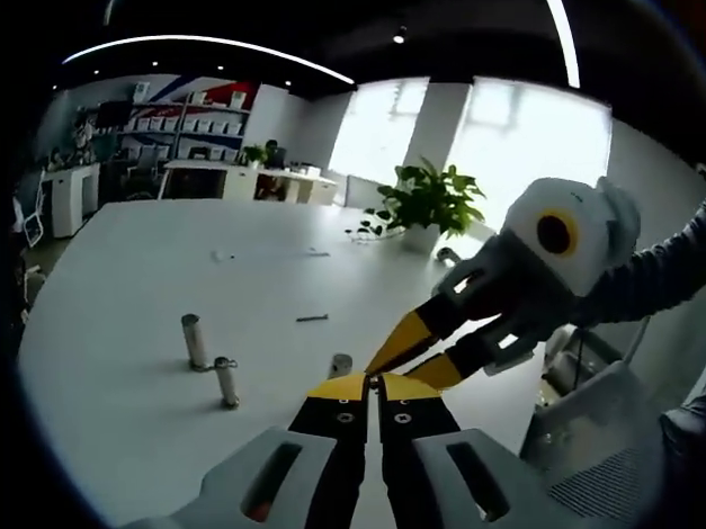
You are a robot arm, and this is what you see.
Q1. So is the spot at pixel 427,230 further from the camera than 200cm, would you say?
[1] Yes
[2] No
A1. [2] No

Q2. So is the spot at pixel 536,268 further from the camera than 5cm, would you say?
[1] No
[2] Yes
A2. [2] Yes

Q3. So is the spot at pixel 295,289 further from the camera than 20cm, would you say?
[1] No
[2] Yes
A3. [2] Yes

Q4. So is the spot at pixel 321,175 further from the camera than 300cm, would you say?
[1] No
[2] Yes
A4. [2] Yes

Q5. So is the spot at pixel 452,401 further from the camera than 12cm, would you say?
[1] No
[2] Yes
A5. [2] Yes

